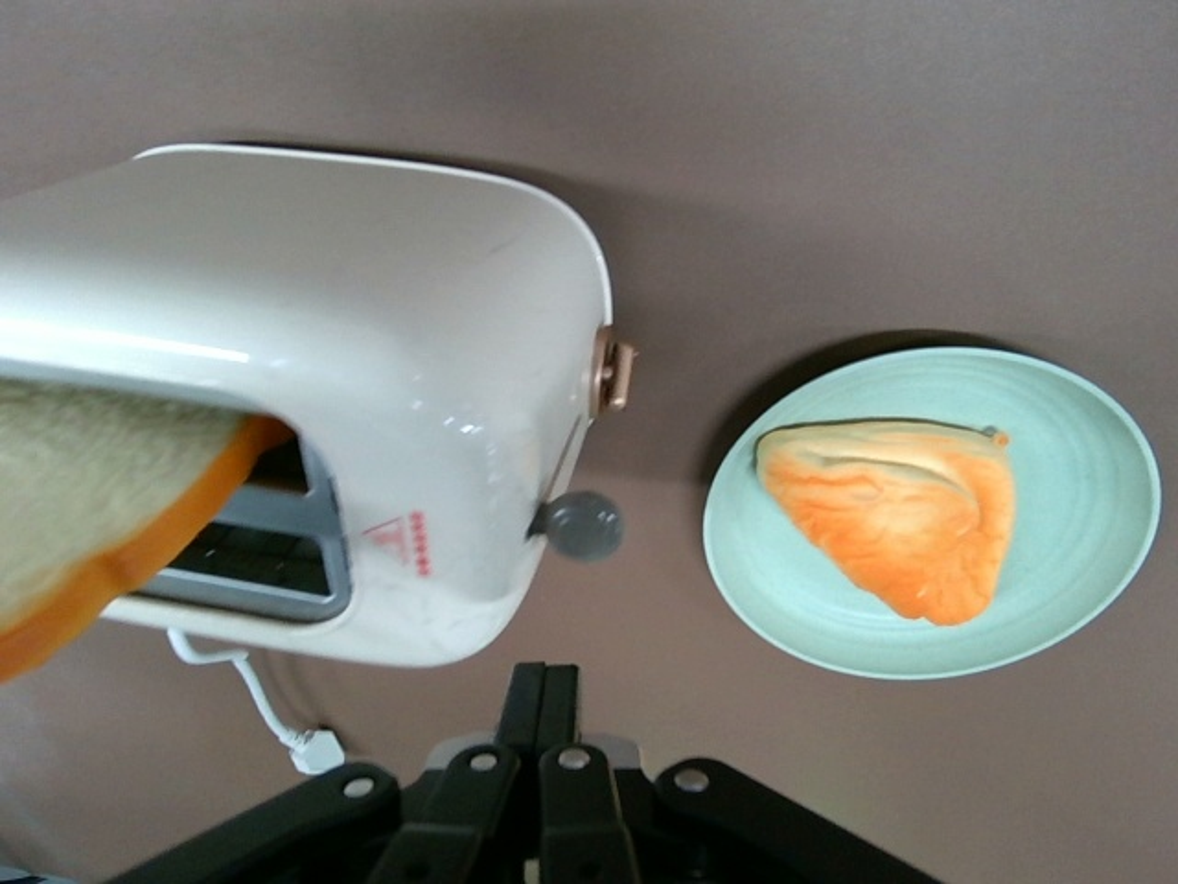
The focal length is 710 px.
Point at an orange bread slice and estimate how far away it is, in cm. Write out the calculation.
Position in the image: (900, 516)
Edges: (794, 523), (1013, 523)
Span in pixels = 1013 - 794 = 219 px
Physical span ≈ 9.8 cm
Distance = focal length × physical span / span in pixels = 710 × 9.8 / 219 = 31.8 cm
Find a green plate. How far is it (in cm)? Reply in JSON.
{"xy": [1077, 442], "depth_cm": 31.4}
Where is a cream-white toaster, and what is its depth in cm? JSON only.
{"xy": [311, 387], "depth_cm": 17.6}
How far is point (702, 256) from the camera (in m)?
0.305
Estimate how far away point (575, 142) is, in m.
0.288
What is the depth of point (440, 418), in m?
0.178
